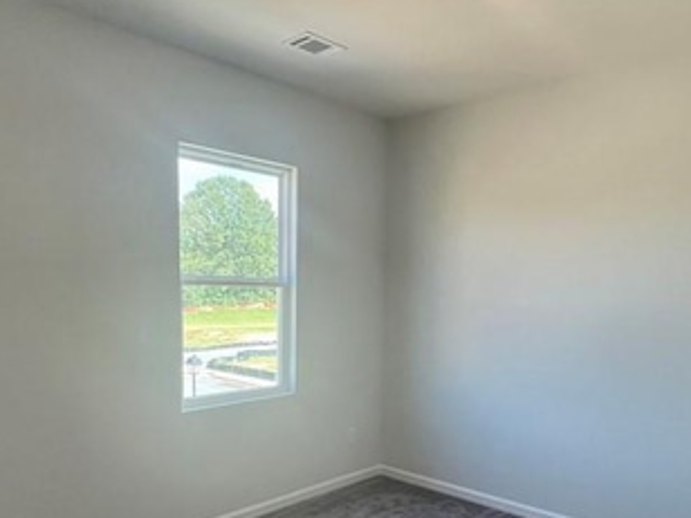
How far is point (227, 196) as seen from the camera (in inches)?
143

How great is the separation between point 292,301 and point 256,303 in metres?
0.25

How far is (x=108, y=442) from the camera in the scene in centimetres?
289

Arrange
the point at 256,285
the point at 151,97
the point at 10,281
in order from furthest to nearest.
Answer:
the point at 256,285
the point at 151,97
the point at 10,281

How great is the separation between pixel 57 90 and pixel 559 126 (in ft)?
8.86

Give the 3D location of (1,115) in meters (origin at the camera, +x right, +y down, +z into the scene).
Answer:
(-1.46, -0.59, 2.63)

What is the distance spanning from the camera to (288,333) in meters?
3.95

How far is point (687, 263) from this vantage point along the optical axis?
10.7 ft

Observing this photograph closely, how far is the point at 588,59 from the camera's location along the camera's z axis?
11.5 feet

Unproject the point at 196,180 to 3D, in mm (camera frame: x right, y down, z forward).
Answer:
(-839, -412, 3473)

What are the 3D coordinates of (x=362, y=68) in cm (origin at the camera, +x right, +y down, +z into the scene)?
(8, -102, 361)

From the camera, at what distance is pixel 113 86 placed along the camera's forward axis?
3.03 meters

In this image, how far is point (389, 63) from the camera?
354cm

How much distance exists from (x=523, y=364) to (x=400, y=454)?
1209mm

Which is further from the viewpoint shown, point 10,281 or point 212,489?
point 212,489

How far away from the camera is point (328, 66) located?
11.8 feet

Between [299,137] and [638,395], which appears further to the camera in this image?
[299,137]

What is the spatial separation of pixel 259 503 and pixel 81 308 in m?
1.66

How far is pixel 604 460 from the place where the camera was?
3.45m

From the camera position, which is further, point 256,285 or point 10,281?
point 256,285

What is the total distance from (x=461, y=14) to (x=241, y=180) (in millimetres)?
1513

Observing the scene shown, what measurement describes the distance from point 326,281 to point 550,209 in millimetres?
1455

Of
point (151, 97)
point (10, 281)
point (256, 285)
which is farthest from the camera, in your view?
point (256, 285)
